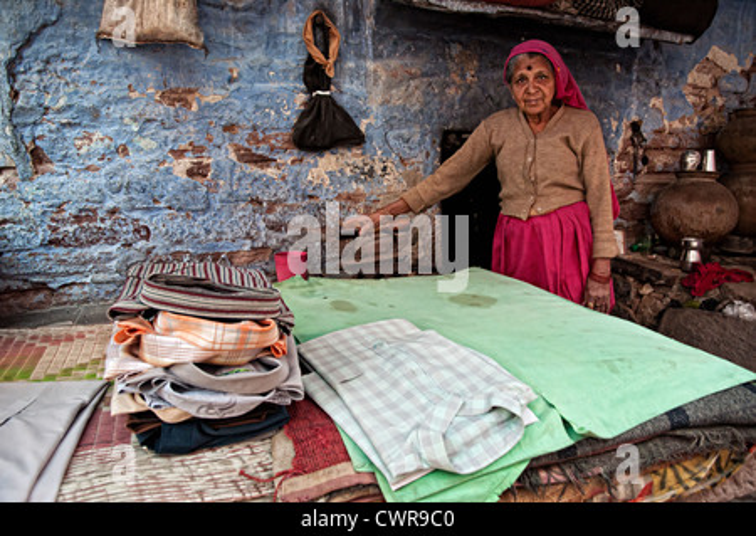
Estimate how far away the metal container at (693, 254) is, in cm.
370.1
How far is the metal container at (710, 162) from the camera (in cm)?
402.0
